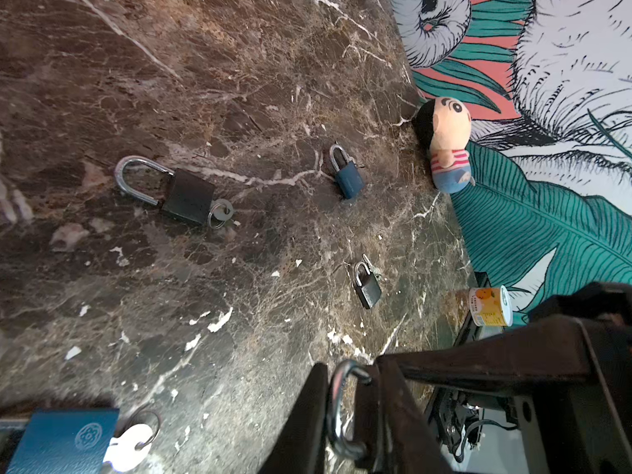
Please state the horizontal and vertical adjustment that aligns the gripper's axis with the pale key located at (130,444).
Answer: left by 11.9 centimetres / down by 8.6 centimetres
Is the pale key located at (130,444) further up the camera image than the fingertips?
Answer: no
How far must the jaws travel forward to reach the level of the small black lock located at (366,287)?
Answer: ~19.8 centimetres
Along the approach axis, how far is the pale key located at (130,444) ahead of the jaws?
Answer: ~2.5 centimetres
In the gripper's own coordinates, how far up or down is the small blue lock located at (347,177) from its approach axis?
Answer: down by 2.7 centimetres
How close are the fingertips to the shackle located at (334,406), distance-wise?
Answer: ~1.3 centimetres
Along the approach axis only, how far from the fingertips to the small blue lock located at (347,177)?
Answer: ~26.3 centimetres
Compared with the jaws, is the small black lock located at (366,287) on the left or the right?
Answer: right
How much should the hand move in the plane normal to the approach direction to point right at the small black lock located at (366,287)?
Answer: right by 2.1 centimetres / down by 13.2 centimetres
